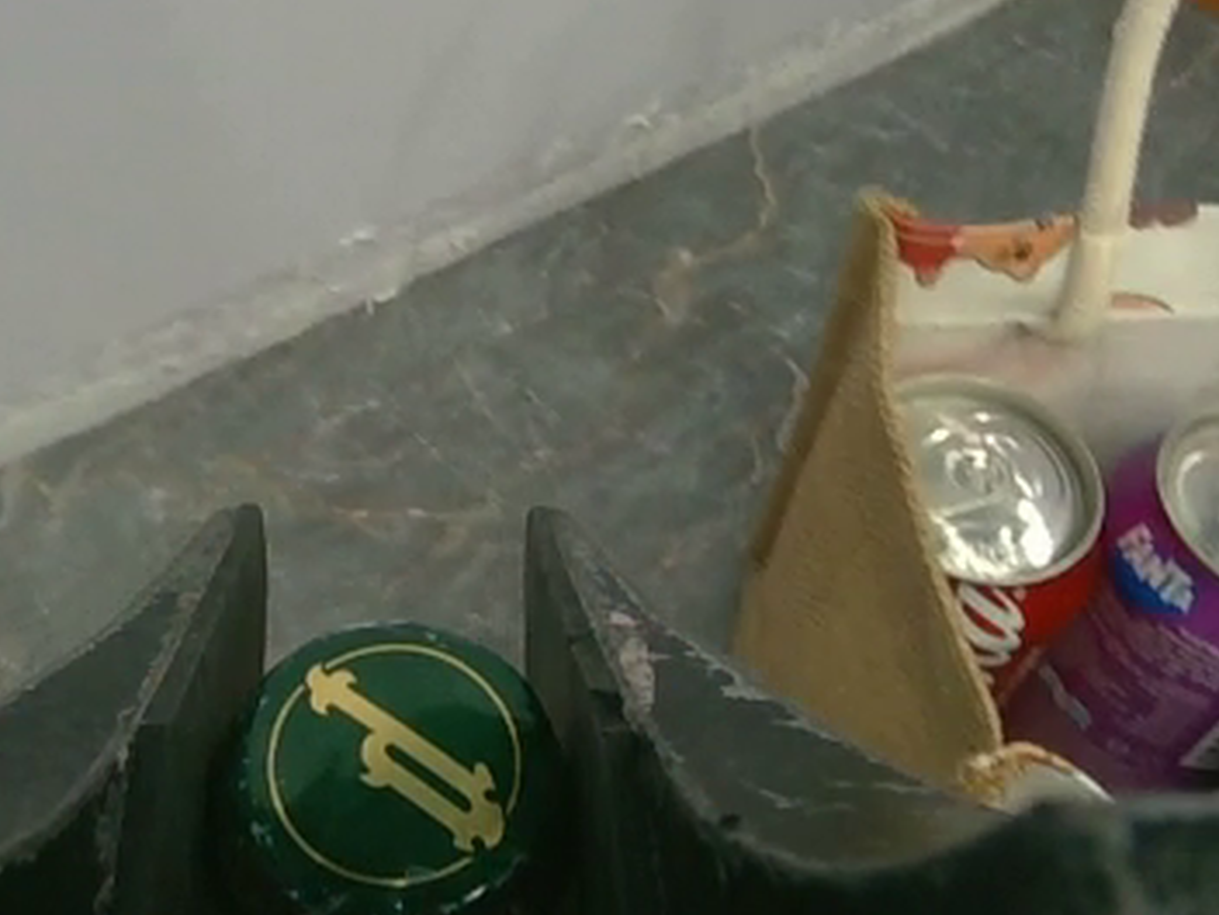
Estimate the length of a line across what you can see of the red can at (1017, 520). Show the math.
Actual span ≈ 5.8 cm
Opposite edges: (987, 384), (1045, 641)
Span in pixels = sqrt((1045 - 987)^2 + (641 - 384)^2) = 263 px
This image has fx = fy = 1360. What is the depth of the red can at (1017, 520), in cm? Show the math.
Distance = focal length * actual span / span in pixels = 1360 * 5.8 / 263 = 30.0 cm
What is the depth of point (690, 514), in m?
0.42
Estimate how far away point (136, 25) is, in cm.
36.5
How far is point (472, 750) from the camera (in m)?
0.09
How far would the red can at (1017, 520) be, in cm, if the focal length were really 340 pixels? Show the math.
Distance = focal length * actual span / span in pixels = 340 * 5.8 / 263 = 7.5 cm
